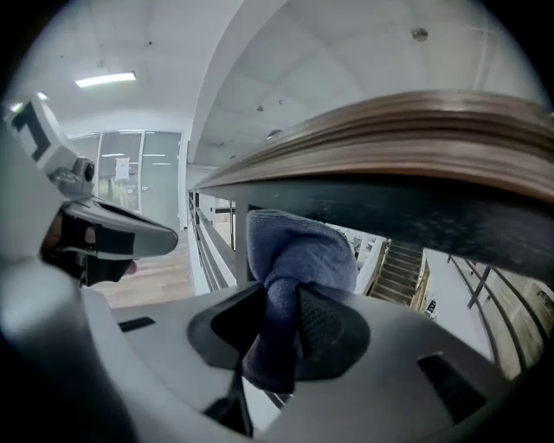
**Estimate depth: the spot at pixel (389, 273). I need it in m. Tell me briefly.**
Its depth is about 3.20 m.

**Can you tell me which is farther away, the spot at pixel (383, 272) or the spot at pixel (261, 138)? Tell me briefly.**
The spot at pixel (261, 138) is the more distant one.

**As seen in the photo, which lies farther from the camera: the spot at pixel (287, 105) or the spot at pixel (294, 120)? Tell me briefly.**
I'd go with the spot at pixel (294, 120).

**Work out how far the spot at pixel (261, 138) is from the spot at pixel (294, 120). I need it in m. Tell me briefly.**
That's roughly 1.83 m.

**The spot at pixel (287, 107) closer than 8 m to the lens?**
Yes

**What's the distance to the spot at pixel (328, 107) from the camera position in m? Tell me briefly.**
Somewhere near 3.03 m.

